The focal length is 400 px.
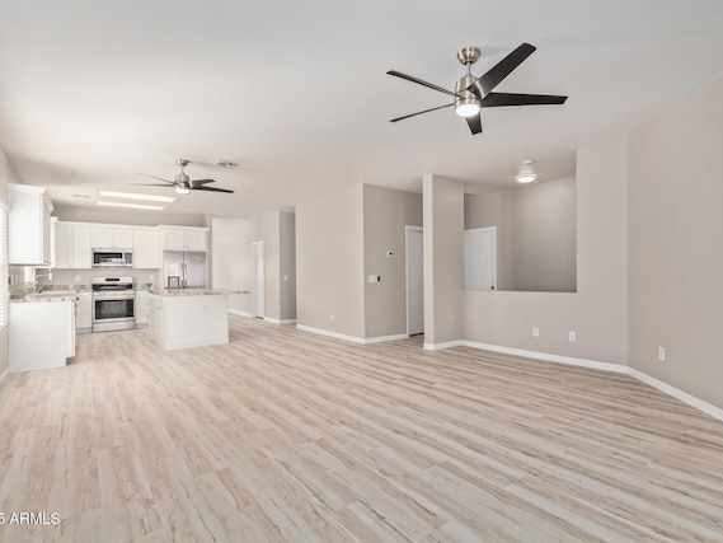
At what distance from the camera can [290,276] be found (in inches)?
376

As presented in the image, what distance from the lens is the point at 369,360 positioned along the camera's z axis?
17.8 ft

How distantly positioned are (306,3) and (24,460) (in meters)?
3.31

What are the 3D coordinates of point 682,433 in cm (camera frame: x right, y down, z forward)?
(238, 120, 285)

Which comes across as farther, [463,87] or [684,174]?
[684,174]

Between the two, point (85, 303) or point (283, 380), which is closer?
point (283, 380)

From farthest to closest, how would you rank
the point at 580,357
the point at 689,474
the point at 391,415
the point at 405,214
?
the point at 405,214 > the point at 580,357 > the point at 391,415 > the point at 689,474

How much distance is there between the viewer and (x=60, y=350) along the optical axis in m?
5.35

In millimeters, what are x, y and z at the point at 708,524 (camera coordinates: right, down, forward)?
(1640, 1195, 1811)

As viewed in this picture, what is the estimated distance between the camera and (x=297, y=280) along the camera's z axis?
8408mm

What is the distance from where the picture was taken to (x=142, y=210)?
31.0ft

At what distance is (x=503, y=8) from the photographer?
7.27 feet

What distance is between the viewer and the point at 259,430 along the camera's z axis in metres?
3.09

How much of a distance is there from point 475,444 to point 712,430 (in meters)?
1.84

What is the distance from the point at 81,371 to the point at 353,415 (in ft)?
12.7

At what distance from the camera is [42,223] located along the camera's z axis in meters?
5.33

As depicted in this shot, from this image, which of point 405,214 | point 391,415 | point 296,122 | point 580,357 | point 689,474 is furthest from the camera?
point 405,214

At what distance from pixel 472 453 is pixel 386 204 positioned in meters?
5.02

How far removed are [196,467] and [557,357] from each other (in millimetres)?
4467

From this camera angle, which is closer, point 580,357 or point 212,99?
point 212,99

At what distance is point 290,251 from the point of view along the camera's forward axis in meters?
9.56

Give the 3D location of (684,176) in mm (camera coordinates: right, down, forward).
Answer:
(2935, -865, 3492)

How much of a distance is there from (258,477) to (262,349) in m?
4.10
